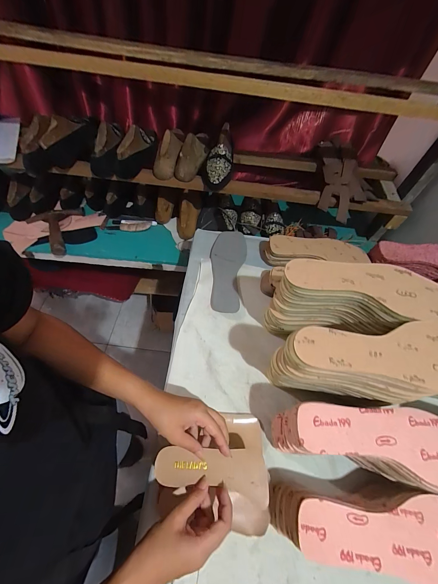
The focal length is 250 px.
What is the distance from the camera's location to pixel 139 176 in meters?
0.69

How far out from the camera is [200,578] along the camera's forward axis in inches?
13.01

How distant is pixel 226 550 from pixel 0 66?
1175 mm

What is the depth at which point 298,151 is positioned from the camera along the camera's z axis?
0.84 m

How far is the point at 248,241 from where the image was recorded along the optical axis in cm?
68.6

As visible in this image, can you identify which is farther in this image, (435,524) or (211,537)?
(435,524)

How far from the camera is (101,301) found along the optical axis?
138.0 cm

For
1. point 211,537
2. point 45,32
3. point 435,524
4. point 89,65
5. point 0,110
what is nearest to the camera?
point 211,537

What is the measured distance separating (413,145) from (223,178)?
2.200ft

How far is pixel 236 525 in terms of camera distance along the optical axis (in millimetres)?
357

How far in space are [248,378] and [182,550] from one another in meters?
0.26

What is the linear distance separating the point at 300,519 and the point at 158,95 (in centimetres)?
105.3

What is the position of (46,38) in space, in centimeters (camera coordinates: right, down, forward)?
(-37.8, -55.5, 55.0)

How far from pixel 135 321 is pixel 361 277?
119.5 centimetres

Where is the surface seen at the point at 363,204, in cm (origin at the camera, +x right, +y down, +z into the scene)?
(40.9, -24.8, 71.0)

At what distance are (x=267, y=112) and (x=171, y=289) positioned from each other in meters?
0.81

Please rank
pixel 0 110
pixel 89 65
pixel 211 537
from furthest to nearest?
pixel 0 110 → pixel 89 65 → pixel 211 537

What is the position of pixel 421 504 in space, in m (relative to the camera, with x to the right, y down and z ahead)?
(0.262, 0.275, 0.324)

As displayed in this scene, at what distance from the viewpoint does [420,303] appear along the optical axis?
35.1cm

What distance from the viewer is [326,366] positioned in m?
0.29

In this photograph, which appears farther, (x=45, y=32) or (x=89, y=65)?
(x=45, y=32)

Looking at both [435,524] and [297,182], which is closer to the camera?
[435,524]

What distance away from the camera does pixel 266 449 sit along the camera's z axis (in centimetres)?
41.6
